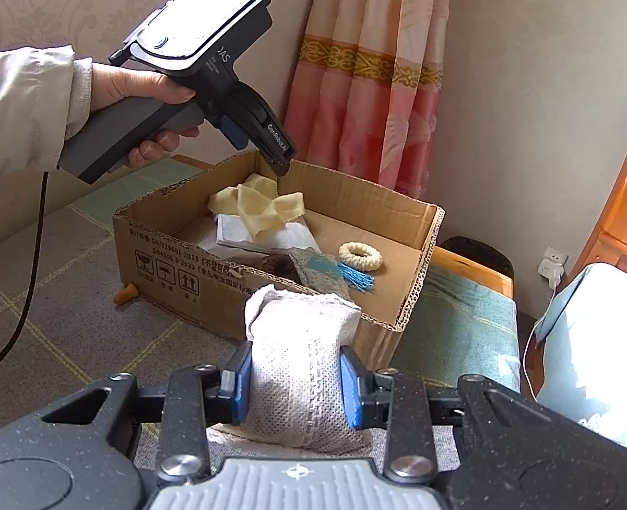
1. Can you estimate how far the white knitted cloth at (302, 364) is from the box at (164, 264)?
roughly 0.211 meters
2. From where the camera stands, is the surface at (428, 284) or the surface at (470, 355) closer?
the surface at (470, 355)
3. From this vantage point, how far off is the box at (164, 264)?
roughly 0.296 meters
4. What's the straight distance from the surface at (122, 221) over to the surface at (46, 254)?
roughly 0.144 meters
